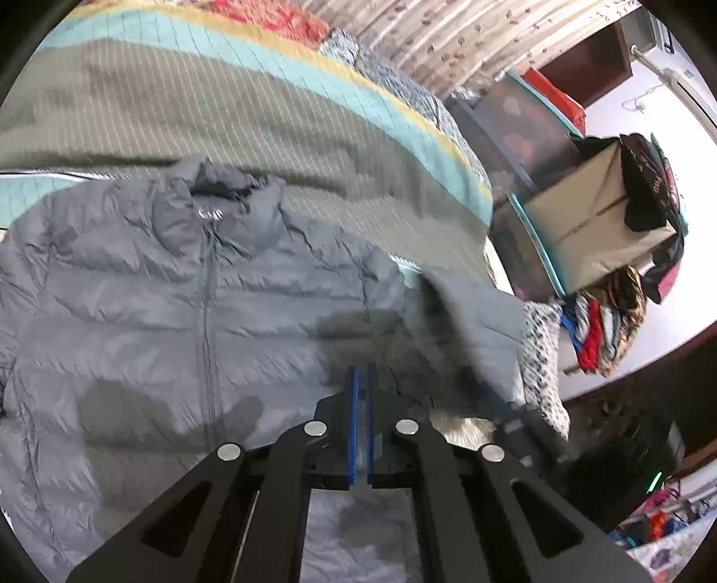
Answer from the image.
farther target (the point at (191, 177), the point at (206, 130)): the point at (206, 130)
depth of the point at (314, 237): 33cm
foreground pick, the point at (337, 193) vs the point at (282, 270): the point at (282, 270)
